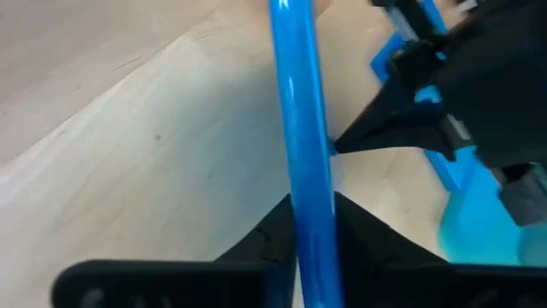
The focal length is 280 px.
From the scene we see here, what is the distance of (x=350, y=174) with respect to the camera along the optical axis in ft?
0.732

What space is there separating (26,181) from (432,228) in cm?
31.6

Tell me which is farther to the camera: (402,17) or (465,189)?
(465,189)

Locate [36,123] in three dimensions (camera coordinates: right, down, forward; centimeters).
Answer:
(-10.6, -1.5, 12.1)

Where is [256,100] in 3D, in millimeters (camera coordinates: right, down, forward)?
(-13, -38, 183)

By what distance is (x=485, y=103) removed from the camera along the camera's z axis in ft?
0.365

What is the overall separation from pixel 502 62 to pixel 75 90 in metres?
0.182

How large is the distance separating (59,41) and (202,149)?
0.084 metres

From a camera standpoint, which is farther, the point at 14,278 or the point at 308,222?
the point at 14,278

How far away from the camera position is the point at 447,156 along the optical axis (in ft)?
0.573

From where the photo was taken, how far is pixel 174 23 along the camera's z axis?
15.9 centimetres

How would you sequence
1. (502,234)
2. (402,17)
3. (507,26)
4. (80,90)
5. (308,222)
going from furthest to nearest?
(502,234) → (402,17) → (80,90) → (507,26) → (308,222)

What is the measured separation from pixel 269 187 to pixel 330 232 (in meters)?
0.103

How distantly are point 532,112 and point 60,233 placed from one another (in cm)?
20.1

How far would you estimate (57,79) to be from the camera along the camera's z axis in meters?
0.127

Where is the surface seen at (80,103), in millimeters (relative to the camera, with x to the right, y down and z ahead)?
(-93, -26, 131)

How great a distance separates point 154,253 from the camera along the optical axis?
0.141 m

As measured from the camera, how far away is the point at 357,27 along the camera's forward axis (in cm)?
24.8

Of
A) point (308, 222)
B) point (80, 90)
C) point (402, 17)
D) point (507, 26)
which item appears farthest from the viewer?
point (402, 17)

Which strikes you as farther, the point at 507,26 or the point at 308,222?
the point at 507,26

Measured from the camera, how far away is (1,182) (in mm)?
113

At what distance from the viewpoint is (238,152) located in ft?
0.565

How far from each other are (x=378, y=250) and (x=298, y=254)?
27 mm
